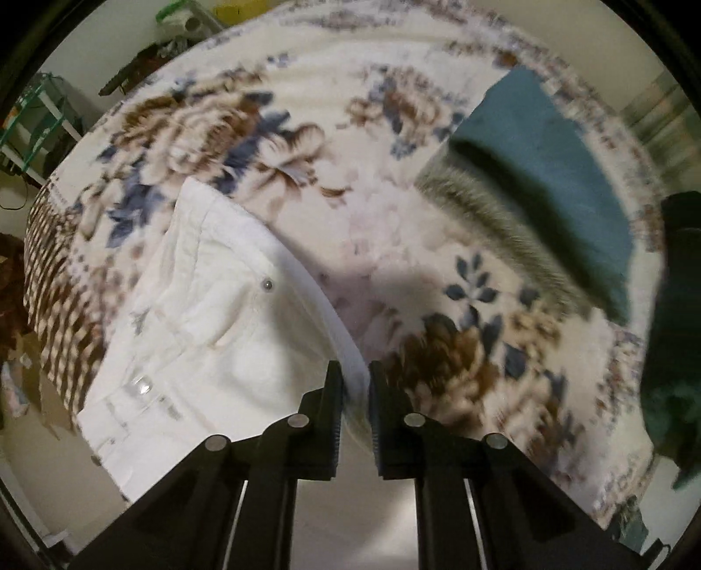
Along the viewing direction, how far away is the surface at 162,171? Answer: 34.0 cm
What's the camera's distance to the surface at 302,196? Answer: 35.3 cm
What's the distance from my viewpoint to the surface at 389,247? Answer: 35.4 cm
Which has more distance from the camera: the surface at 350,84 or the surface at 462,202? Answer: the surface at 350,84
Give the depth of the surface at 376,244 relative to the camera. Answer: 35.3 cm
